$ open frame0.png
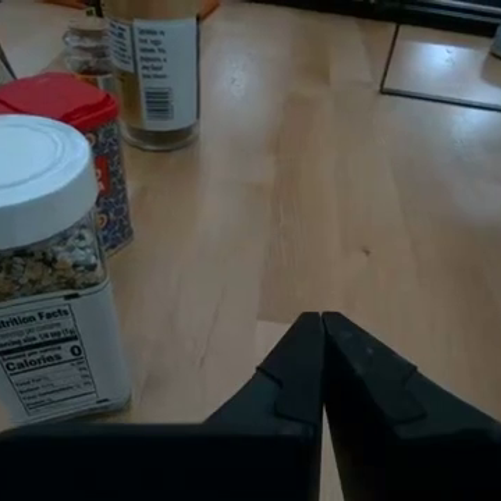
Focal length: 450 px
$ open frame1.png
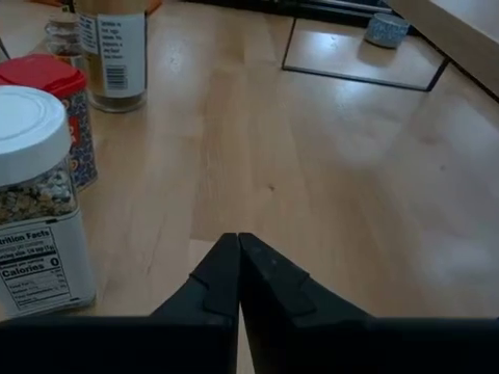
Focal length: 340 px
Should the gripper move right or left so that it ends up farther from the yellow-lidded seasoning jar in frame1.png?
right
